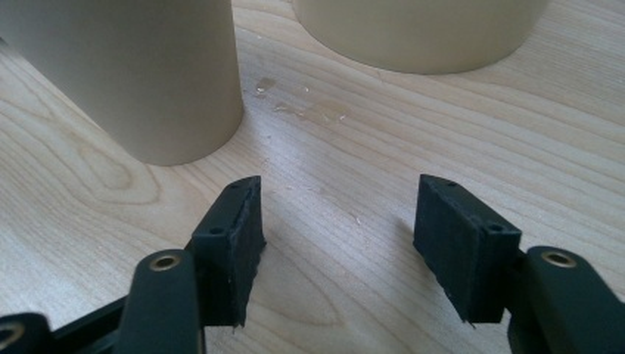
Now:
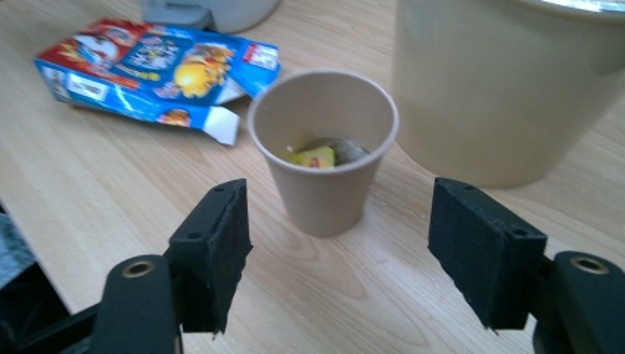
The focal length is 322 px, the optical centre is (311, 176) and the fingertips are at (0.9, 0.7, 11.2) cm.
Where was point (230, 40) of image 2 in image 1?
out of view
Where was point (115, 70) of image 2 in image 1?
out of view
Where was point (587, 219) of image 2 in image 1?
[577, 102]
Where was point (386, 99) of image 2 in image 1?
out of view
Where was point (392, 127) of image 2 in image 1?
out of view
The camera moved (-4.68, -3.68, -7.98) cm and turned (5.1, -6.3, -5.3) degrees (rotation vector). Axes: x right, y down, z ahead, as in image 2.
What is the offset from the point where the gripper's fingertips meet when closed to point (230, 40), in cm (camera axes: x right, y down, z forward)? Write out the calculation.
Match in image 1: out of view, so can't triangulate
Estimated depth ≈ 29.9 cm
Right of the camera = (x - centre x) * depth / focal length = (230 - 311) * 29.9 / 322 = -7.5 cm
Down from the camera = (y - centre y) * depth / focal length = (40 - 176) * 29.9 / 322 = -12.6 cm
Offset = (right, down, depth) - fingertips = (-7.5, -12.6, 29.9) - (0.9, 0.7, 11.2) = (-8.4, -13.3, 18.7) cm
Between the fingers? no
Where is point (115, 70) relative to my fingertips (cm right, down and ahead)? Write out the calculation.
Match in image 1: out of view, so can't triangulate
Estimated depth ≈ 27.3 cm
Right of the camera ≈ -16.8 cm
Down from the camera ≈ -9.2 cm
Offset = (right, down, depth) - fingertips = (-16.8, -9.2, 27.3) - (0.9, 0.7, 11.2) = (-17.7, -9.9, 16.1) cm
Between the fingers? no
